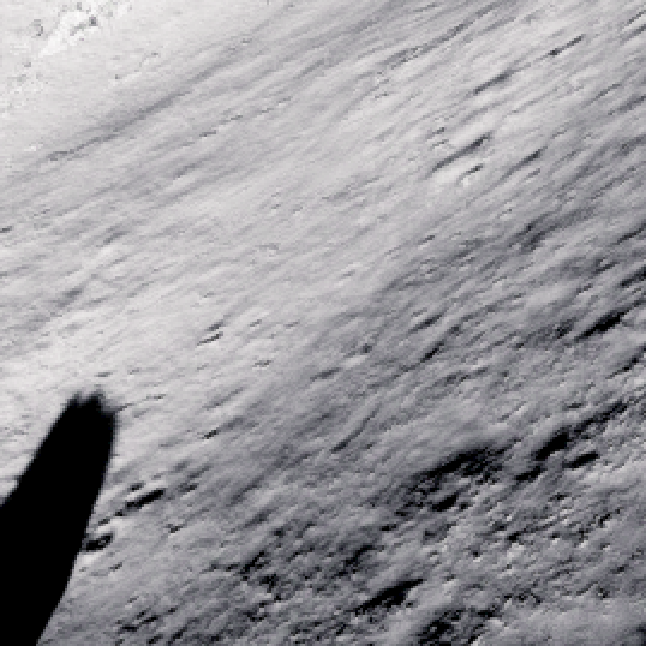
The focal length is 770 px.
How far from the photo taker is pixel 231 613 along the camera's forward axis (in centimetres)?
1012

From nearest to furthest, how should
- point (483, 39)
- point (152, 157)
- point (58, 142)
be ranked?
point (483, 39), point (152, 157), point (58, 142)

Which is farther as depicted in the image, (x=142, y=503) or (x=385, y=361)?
(x=142, y=503)

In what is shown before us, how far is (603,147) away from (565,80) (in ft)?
14.0

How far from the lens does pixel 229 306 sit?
20.4m

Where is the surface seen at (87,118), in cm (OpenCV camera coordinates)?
(-1346, -1174, 5016)

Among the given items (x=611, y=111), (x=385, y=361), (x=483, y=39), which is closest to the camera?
(x=385, y=361)

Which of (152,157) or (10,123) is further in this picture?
(10,123)

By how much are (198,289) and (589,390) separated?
51.5ft

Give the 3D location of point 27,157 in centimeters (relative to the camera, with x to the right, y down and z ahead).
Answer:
(-1663, -921, 4925)

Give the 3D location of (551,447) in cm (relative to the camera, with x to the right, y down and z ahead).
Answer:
(253, 138, 808)

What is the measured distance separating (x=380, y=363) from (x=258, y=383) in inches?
155

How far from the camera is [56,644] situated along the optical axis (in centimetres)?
1294

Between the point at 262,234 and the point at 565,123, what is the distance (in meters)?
10.0

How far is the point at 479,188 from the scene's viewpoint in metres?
15.9

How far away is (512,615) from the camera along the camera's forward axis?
656 cm

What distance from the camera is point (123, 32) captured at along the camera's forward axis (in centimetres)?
5757

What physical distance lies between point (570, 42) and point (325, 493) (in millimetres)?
13291

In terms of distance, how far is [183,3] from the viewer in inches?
2233

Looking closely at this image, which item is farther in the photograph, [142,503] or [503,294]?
[142,503]

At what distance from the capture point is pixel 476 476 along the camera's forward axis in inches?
341

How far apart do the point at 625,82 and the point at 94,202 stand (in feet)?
80.3

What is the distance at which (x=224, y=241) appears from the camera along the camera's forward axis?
24.2 metres
